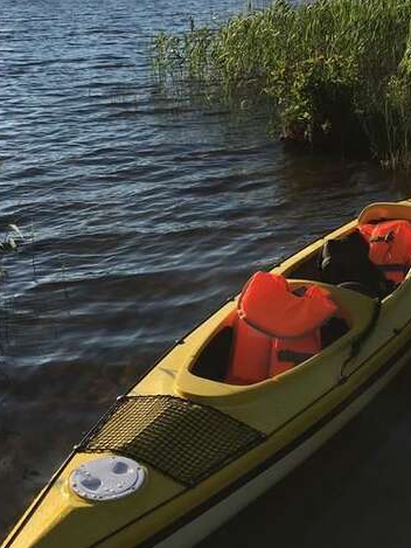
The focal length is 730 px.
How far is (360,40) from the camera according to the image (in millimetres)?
10466

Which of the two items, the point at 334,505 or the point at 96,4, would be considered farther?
the point at 96,4

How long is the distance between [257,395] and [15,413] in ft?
6.16

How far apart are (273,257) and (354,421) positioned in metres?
2.86

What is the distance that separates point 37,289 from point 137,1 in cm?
4502

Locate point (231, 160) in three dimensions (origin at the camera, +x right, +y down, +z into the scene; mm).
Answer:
(404, -1753, 11155)

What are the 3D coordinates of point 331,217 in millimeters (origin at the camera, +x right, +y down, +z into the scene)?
(1514, -681, 8781)

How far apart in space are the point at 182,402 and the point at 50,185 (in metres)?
6.53

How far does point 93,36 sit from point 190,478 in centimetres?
2593

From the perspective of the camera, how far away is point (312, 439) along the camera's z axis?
4.57m

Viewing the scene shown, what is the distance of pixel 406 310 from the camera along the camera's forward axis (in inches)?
216

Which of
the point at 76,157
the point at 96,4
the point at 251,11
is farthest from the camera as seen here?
the point at 96,4

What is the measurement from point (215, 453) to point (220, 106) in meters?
11.0

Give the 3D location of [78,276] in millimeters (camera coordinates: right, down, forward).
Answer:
(-1292, 21, 7385)

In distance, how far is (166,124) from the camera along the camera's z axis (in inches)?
523

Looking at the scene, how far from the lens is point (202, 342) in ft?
15.9

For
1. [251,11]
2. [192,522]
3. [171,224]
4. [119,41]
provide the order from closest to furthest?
[192,522]
[171,224]
[251,11]
[119,41]

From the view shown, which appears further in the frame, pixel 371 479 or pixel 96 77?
pixel 96 77

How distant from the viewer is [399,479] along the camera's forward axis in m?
4.59

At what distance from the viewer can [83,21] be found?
3417 cm

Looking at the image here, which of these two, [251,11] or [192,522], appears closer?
[192,522]

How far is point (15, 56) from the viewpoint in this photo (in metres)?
22.9

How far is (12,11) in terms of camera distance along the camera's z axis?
42760 millimetres
